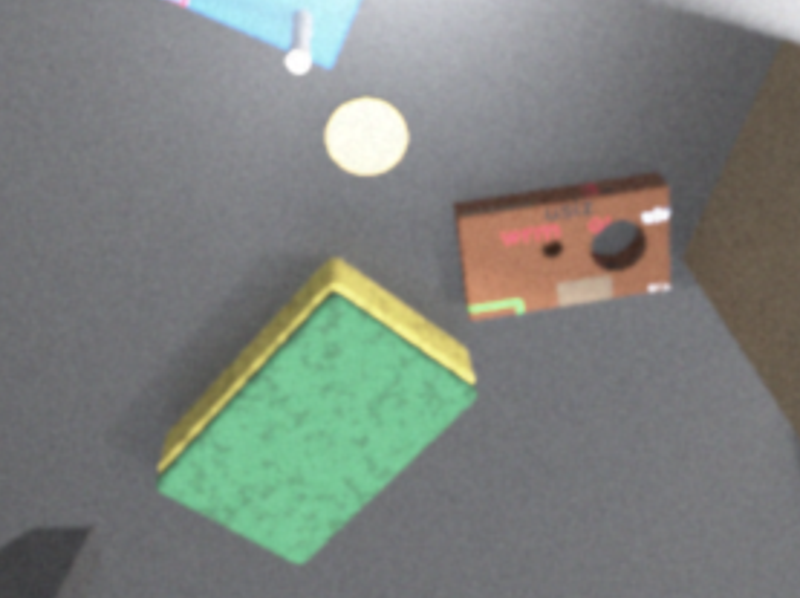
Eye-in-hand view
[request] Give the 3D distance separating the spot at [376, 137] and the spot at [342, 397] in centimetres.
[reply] 8 centimetres
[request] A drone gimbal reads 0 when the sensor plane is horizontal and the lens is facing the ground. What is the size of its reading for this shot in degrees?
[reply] 31°
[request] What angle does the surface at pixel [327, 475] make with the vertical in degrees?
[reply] 90°
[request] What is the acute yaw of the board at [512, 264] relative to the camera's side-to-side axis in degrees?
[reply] 8°
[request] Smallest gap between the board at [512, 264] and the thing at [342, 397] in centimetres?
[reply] 1 centimetre
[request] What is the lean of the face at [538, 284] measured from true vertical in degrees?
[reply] 90°
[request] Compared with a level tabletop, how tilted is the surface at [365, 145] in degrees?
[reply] 0°
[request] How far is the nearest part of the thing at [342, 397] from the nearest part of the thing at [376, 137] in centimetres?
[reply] 3 centimetres
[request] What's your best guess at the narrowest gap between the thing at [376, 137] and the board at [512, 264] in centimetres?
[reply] 2 centimetres
